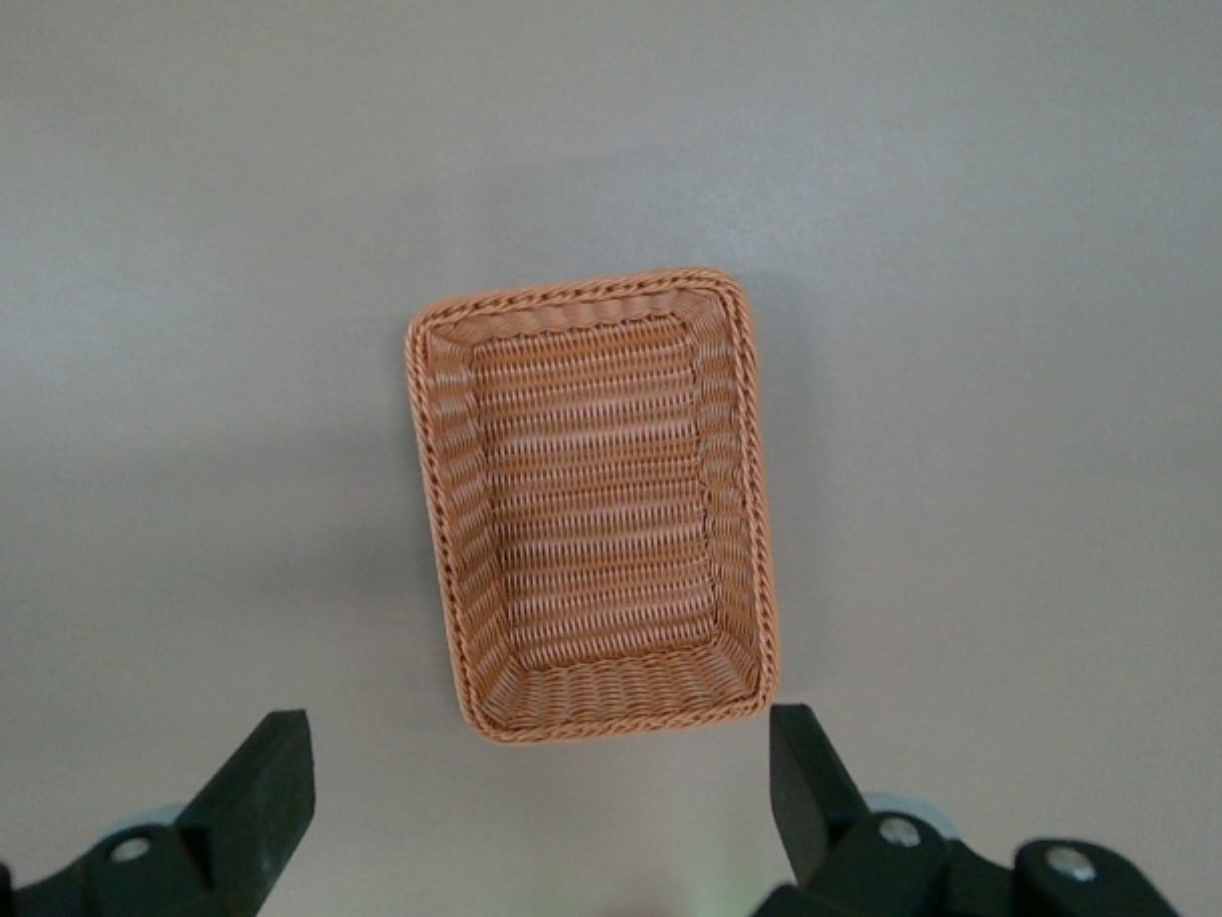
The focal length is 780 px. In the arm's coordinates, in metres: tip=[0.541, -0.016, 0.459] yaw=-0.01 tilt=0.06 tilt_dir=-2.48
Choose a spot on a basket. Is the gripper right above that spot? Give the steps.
Basket: pixel (585, 413)
Where the gripper would land: (601, 426)
Error right in the image ≈ -0.013 m
Error up in the image ≈ 0.010 m
Image right, in the arm's axes = (cos(yaw), sin(yaw)) = (cos(-0.01), sin(-0.01)) = (1.000, -0.010)
Image up, in the arm's axes = (-sin(yaw), cos(yaw)) = (0.010, 1.000)
Move = error right * image right + error up * image up = -0.013 * (1.000, -0.010) + 0.010 * (0.010, 1.000) = (-0.013, 0.010) m
Target = tip + move = (0.541, -0.016) + (-0.013, 0.010) = (0.528, -0.006) m
Distance to move = sqrt((-0.013)^2 + 0.010^2) = 0.016 m
Lined up (within 0.02 m)? 0.016 < 0.02, so yes
